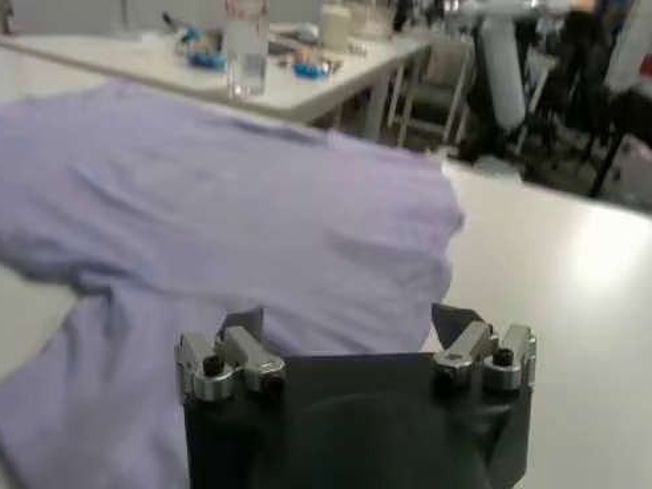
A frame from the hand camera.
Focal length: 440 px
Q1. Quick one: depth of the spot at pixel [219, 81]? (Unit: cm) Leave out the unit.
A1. 61.4

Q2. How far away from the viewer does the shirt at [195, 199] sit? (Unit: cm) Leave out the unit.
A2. 35.5

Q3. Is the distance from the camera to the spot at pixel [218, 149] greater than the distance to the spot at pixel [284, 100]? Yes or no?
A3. no

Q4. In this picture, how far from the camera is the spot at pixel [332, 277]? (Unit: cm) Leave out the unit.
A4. 29.2

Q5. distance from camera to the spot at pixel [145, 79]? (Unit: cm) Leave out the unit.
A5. 59.3

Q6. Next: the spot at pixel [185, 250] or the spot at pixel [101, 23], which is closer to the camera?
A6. spot at pixel [185, 250]

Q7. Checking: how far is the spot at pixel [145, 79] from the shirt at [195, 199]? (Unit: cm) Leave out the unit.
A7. 32.6

